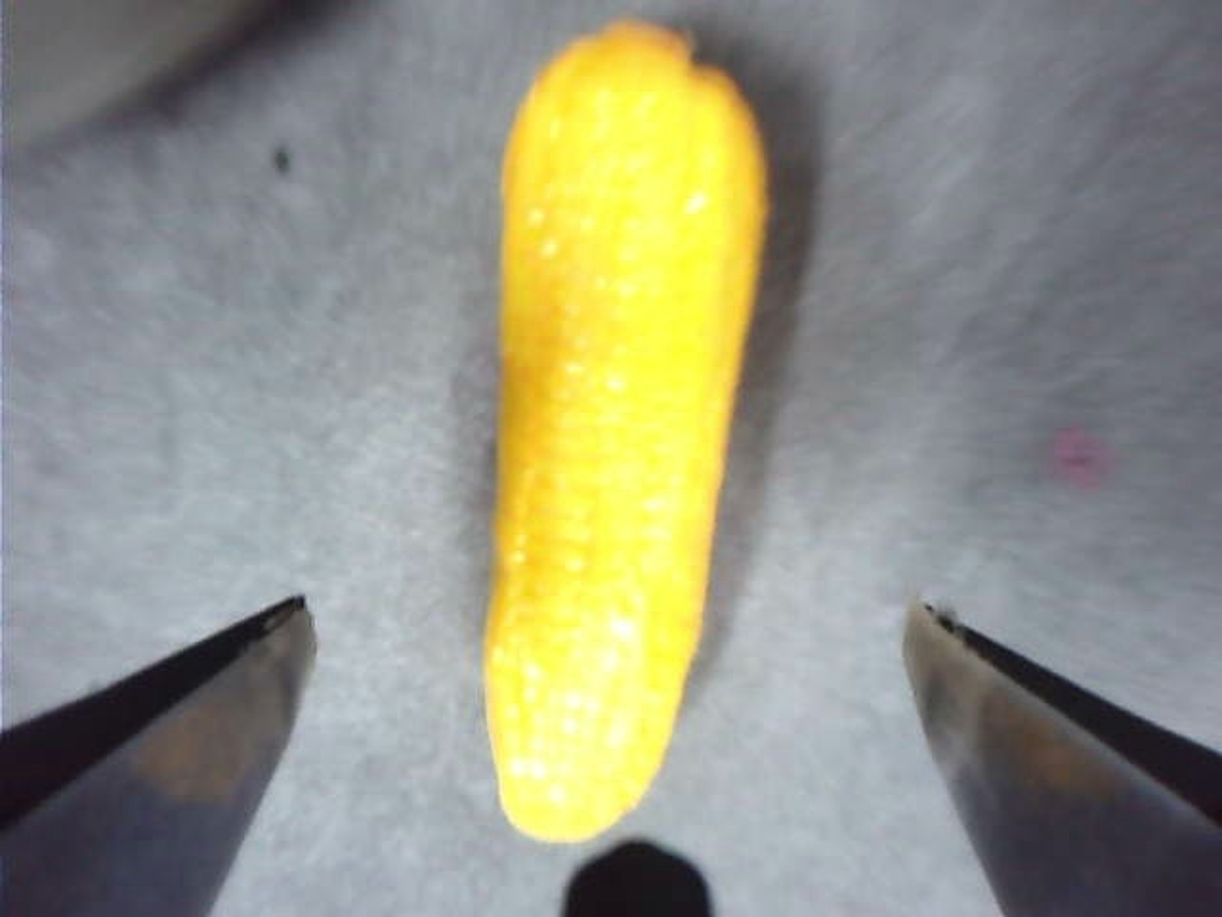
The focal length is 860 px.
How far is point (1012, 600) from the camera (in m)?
0.17
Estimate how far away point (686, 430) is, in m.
0.14
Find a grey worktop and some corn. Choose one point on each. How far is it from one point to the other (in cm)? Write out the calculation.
Grey worktop: at (995, 306), depth: about 16.1 cm
Corn: at (615, 430), depth: about 13.9 cm
Offset across the image: about 7.5 cm
Depth offset = 16.1 - 13.9 = 2.2 cm
Distance = sqrt(offset across the image^2 + depth offset^2) = sqrt(7.5^2 + 2.2^2) = 7.8 cm
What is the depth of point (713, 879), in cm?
18.0
